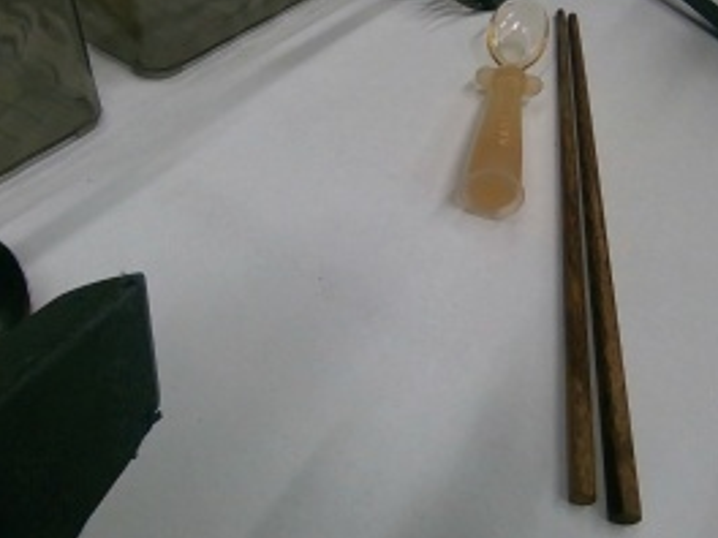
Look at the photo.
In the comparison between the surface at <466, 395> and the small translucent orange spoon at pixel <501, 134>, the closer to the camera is the surface at <466, 395>.
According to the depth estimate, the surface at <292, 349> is 15.9cm from the camera.
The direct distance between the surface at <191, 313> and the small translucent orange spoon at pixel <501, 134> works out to 12.0cm.
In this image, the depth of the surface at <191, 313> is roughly 16.2cm.
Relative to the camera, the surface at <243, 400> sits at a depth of 14.8cm.
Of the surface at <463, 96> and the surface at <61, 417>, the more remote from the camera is the surface at <463, 96>.
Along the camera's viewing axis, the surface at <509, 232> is 19.6cm out.
